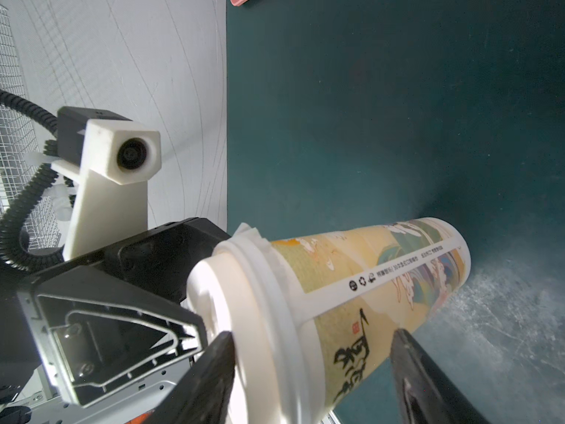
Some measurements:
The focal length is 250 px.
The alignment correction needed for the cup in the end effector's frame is 0.3 cm right and 1.3 cm up.
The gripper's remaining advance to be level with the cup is 1.1 cm.
